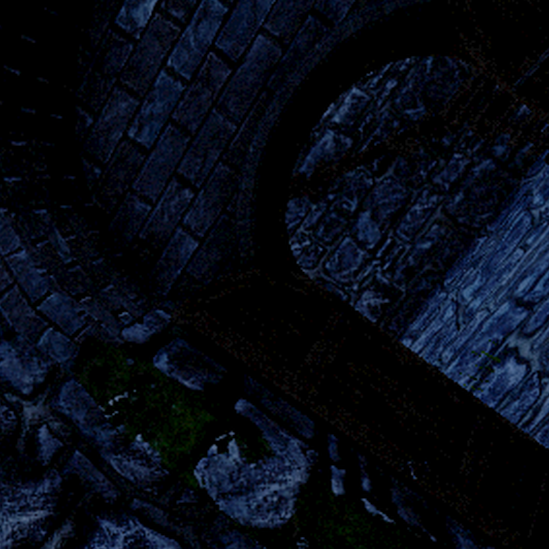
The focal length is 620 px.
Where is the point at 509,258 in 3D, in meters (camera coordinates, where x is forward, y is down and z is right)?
(8.22, -0.13, 3.05)

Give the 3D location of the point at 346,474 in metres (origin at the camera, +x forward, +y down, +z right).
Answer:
(3.33, 1.13, 0.40)

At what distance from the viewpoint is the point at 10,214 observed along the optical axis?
9.96 feet

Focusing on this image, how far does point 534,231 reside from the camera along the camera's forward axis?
805cm

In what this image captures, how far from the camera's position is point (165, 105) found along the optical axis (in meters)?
3.94

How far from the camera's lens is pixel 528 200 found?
925 centimetres

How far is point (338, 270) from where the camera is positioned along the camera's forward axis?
432 inches

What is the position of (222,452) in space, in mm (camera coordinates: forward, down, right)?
(2919, 882, -254)

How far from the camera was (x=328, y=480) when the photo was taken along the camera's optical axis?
312 cm

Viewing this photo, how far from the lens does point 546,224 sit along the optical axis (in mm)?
7856

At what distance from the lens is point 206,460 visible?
2.93m

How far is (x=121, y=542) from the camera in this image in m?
3.06

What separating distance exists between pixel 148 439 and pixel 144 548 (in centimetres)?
65

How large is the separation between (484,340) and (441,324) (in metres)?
1.92

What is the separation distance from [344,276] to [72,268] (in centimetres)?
799

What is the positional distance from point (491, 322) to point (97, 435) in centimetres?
528
